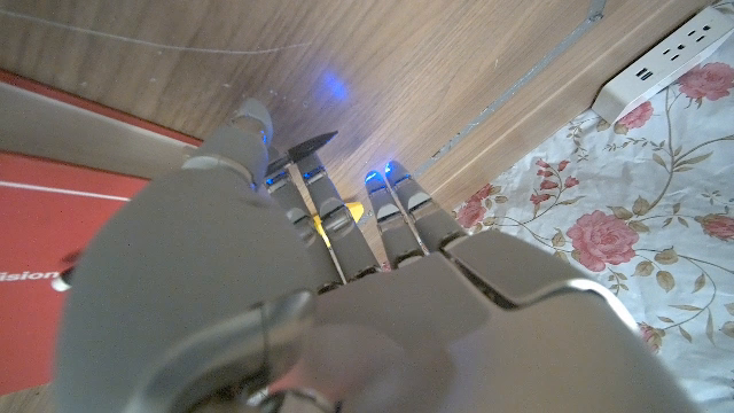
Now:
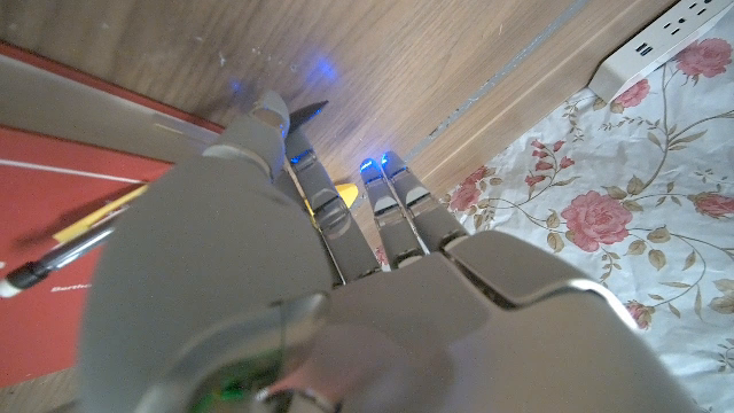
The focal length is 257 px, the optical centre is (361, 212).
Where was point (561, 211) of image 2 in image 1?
[566, 230]
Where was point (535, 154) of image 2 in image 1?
[539, 173]
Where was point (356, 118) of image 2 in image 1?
[361, 144]
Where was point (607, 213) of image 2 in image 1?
[613, 233]
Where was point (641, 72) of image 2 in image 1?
[644, 95]
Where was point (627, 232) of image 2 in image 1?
[634, 252]
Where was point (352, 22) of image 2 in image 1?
[357, 65]
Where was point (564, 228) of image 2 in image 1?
[570, 248]
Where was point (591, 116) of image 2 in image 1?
[595, 137]
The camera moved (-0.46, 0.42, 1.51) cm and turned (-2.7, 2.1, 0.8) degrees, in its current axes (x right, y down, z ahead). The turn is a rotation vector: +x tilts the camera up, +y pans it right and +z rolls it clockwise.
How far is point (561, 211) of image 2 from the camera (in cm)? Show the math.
Same point in image 1: (566, 230)
Lens distortion: small
Without the rotation = (566, 230) rotated by (2.7, -2.1, -0.8) degrees = (551, 215)
Parallax in x = 551 − 561 = -10 px
Pixels from centre = 551 − 361 = 190 px
Depth = (focal length × move right − pixels from centre × move ahead) / parallax = (257 × (-0.46) − 190 × 1.51) / (-10) = (-118.22 − 286.9) / (-10) = -405.12 / (-10) = 40.5 cm
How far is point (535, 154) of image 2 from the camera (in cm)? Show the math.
Same point in image 1: (539, 173)
Lens distortion: small
Without the rotation = (539, 173) rotated by (2.7, -2.1, -0.8) degrees = (526, 159)
Parallax in x = 526 − 535 = -9 px, too small to triangulate
Depth by eye ≈ 46.0 cm
